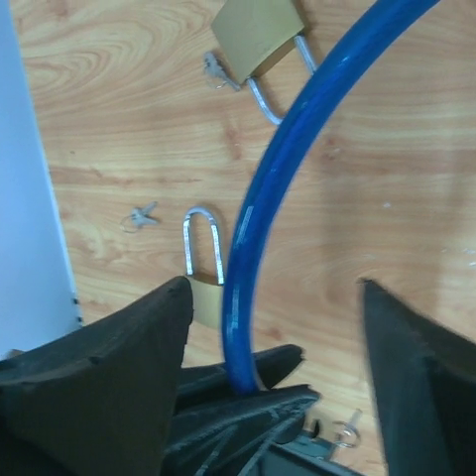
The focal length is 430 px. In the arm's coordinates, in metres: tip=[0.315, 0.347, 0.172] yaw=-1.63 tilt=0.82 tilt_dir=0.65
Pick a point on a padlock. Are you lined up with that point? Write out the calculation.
Padlock: pixel (257, 25)
Where the gripper would land, going straight down: (425, 205)
Offset right in the picture ≈ -0.116 m
Offset up in the picture ≈ 0.115 m
Picture right, in the arm's axes = (cos(yaw), sin(yaw)) = (cos(-1.63), sin(-1.63)) = (-0.059, -0.998)
Picture up, in the arm's axes = (-sin(yaw), cos(yaw)) = (0.998, -0.059)
Move = offset right × picture right + offset up × picture up = -0.116 × (-0.059, -0.998) + 0.115 × (0.998, -0.059) = (0.122, 0.109) m
New position = tip + move = (0.315, 0.347) + (0.122, 0.109) = (0.437, 0.456) m
Distance to move = √(0.122² + 0.109²) = 0.164 m
Lined up (within 0.02 m)? 0.164 ≥ 0.02, so no
